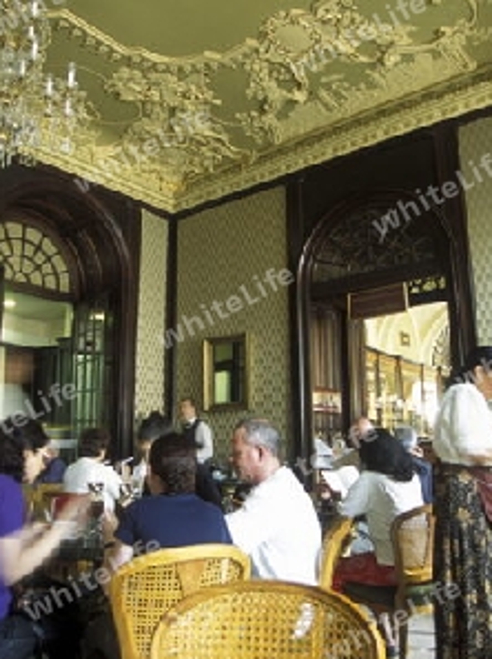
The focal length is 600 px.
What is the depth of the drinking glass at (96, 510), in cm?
320.9
